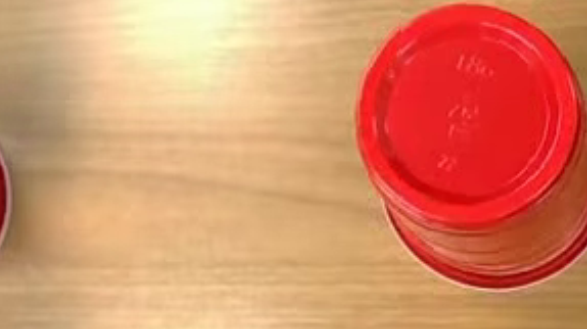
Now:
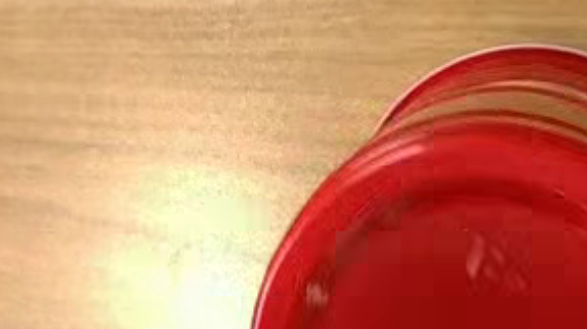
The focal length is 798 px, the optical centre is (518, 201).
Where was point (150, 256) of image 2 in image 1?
[246, 207]
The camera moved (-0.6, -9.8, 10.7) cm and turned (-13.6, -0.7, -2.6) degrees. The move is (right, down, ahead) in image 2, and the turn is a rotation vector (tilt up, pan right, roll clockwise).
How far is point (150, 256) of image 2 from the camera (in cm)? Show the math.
In image 1: (246, 207)
Lens distortion: small
With the camera's turn undone = (246, 207) rotated by (13.6, 0.7, 2.6) degrees = (254, 2)
Parallax in y = 2 - 256 = -254 px
Pixels from centre = 2 - 201 = -199 px
Depth = (focal length * move down - pixels from centre * move ahead) / parallax = (798 * (-9.8) - (-199) * 10.7) / (-254) = (-7820.4 - (-2129.3)) / (-254) = -5691.1 / (-254) = 22.4 cm
